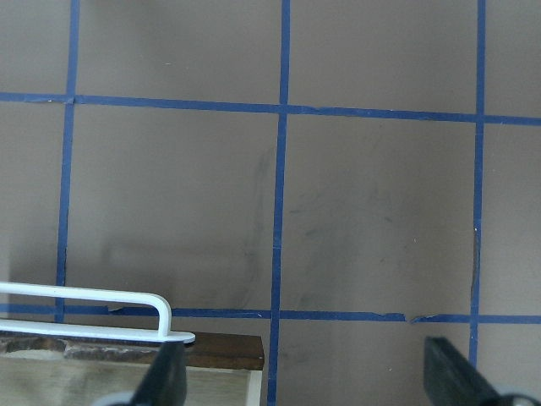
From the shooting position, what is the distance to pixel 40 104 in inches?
17.56

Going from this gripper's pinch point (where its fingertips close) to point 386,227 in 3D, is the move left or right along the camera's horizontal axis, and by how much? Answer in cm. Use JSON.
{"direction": "right", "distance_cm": 12.2}

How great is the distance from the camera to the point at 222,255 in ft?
1.494

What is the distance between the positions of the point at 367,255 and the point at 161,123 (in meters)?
0.287

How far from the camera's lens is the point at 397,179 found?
46.7 cm

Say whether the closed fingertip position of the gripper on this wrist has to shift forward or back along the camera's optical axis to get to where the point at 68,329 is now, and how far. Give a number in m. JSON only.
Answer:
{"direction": "forward", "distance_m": 0.141}

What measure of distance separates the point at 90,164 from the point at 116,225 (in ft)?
0.250

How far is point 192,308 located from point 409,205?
283mm

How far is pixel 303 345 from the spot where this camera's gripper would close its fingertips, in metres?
0.320

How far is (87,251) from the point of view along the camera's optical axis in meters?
0.447

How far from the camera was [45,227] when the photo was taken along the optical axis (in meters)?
0.445

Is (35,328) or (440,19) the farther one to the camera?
(440,19)

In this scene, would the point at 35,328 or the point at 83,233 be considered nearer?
the point at 35,328

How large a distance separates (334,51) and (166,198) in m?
0.264

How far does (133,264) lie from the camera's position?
45.0 centimetres

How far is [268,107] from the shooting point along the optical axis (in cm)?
46.0

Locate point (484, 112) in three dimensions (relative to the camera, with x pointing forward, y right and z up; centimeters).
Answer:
(47.3, 25.4, 10.7)

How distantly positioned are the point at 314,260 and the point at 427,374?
0.318 metres

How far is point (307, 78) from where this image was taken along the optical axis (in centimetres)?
46.3

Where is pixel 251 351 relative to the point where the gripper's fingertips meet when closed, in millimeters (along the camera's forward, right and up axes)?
(141, -29, -56)

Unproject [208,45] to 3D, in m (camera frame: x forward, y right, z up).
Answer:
(0.457, -0.078, 0.182)

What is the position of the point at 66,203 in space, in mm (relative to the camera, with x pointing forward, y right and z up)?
(446, -239, -3)

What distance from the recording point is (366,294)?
0.464 meters

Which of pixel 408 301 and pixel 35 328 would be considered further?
pixel 408 301

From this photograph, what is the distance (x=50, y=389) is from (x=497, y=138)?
1.774 feet
